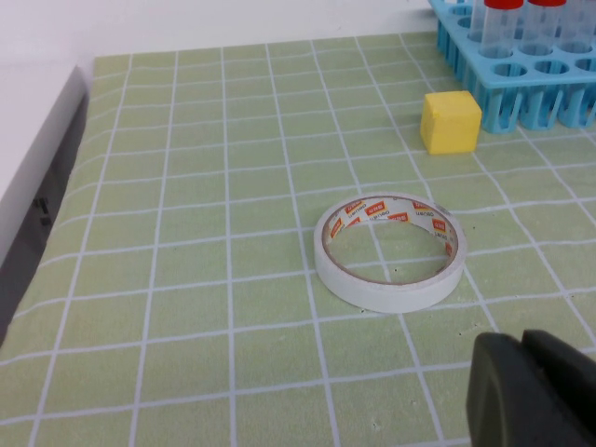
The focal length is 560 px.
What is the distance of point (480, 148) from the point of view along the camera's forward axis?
47.9 cm

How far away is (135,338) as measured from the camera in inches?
13.16

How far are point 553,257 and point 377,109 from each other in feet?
0.774

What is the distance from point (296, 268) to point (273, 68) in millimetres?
325

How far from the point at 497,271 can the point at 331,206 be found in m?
0.128

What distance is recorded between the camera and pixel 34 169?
514mm

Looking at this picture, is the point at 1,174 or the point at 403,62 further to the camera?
the point at 403,62

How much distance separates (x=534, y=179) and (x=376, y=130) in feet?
0.464

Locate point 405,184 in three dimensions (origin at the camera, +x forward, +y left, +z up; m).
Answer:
(0.444, -0.082, 0.035)

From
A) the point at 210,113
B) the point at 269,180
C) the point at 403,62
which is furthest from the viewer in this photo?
the point at 403,62

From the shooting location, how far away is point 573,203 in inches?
16.34

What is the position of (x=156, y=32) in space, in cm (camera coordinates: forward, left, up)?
(66.1, 16.6, 22.9)

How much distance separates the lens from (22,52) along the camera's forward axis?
0.661 meters

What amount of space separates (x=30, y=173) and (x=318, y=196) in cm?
26.1

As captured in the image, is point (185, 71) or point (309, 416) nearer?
point (309, 416)

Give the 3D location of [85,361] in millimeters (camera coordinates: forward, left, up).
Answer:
(323, 122, -75)

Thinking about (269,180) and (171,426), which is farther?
(269,180)

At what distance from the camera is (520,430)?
7.9 cm

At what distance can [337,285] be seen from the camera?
0.346 metres

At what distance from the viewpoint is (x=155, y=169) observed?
0.477m

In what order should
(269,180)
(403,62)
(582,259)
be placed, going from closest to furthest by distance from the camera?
(582,259)
(269,180)
(403,62)

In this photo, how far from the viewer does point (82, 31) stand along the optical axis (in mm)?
652

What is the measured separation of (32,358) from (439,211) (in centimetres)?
26.7
